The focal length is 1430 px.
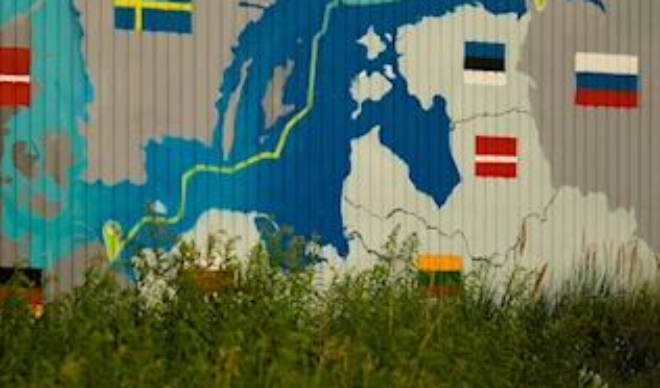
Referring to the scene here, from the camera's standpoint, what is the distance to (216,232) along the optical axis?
10.1 meters

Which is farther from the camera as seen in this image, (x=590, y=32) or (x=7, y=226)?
(x=590, y=32)

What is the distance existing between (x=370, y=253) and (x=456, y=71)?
1573 mm

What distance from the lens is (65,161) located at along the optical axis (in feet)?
31.9

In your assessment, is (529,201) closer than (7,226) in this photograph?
No

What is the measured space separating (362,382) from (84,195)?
405cm

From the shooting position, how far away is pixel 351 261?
34.8 ft

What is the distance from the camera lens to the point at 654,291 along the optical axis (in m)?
11.7

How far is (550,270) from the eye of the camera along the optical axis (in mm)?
11460

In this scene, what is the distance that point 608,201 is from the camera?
11774 mm

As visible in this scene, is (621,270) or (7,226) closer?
(7,226)

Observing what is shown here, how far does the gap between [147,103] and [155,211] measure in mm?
768

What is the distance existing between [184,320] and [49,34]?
3.17m

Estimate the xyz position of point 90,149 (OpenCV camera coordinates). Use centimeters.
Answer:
(-165, -31, 980)

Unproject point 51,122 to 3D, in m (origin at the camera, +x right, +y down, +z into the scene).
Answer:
(-1.91, -0.49, 9.69)

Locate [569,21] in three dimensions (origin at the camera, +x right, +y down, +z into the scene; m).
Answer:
(1.91, -1.38, 11.56)

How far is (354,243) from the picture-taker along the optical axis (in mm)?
10613

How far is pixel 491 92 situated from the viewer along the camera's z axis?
11.2 metres

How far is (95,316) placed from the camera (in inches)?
274

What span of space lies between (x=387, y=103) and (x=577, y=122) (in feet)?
5.78

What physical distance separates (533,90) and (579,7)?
0.84m
